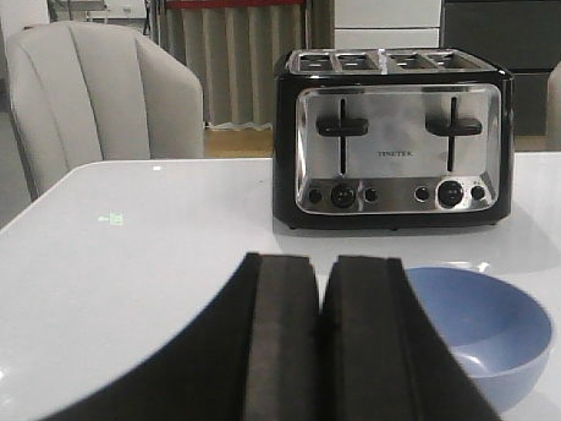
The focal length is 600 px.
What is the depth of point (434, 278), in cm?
46.0
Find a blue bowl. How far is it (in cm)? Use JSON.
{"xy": [482, 331], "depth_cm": 44.3}
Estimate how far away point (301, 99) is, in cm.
61.5
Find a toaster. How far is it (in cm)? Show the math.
Position in the image: (392, 138)
Edges: (274, 138), (512, 138)
Size in the image = 512 − 274 = 238 px
Actual size ≈ 25.3 cm
Distance from the camera = focal length × actual size ÷ size in the image = 600 × 25.3 ÷ 238 = 63.8 cm
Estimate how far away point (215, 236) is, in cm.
66.2
